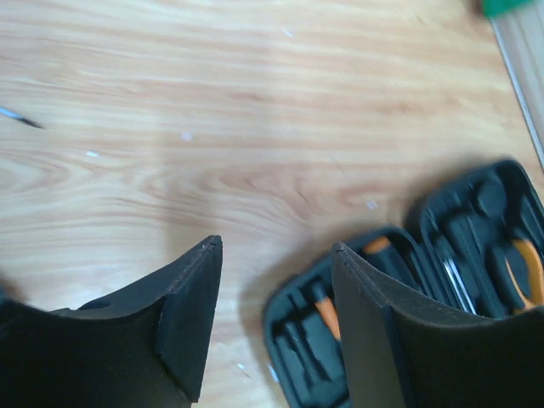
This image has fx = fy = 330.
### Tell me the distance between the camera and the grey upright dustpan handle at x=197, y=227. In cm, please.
not in frame

